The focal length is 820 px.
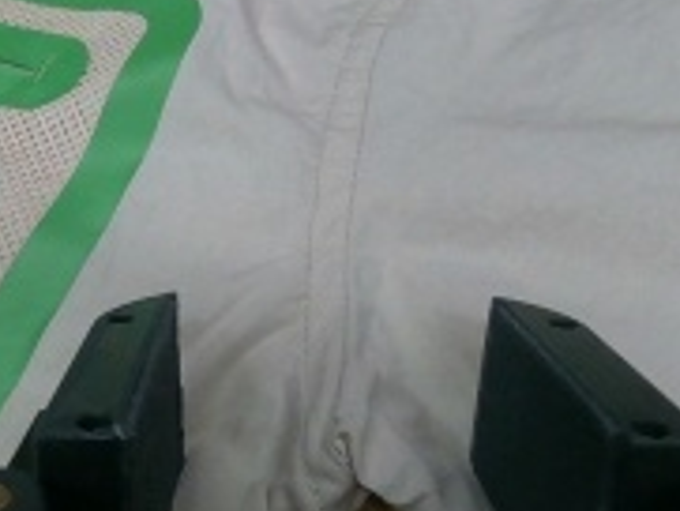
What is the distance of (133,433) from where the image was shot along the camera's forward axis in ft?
0.223

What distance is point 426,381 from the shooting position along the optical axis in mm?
102

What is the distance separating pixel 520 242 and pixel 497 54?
0.048 metres

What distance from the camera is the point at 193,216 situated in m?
0.124

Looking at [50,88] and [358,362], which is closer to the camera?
[358,362]

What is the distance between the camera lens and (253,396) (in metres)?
0.103

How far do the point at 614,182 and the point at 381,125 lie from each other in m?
0.038

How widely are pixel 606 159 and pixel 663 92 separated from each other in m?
0.020

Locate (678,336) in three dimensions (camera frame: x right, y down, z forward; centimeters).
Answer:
(4.2, 1.0, 10.7)

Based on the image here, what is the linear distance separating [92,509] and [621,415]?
4.6 centimetres

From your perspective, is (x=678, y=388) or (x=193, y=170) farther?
(x=193, y=170)

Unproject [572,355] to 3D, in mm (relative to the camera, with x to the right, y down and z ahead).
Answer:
(23, 10, 83)

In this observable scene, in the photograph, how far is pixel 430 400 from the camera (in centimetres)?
10.0

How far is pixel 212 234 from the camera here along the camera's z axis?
123mm

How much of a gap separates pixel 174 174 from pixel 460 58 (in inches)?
2.30

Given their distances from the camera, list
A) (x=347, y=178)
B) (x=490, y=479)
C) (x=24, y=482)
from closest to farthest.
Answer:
(x=24, y=482) → (x=490, y=479) → (x=347, y=178)

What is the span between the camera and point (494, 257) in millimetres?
118

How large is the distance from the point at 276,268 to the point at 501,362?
0.042m

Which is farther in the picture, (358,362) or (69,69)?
(69,69)

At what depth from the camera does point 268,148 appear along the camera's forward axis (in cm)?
13.5

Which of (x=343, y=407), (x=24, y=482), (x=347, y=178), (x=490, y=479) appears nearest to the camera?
(x=24, y=482)

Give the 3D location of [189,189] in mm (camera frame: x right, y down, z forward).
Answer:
(-24, -10, 127)

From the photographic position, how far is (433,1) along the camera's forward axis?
0.536ft
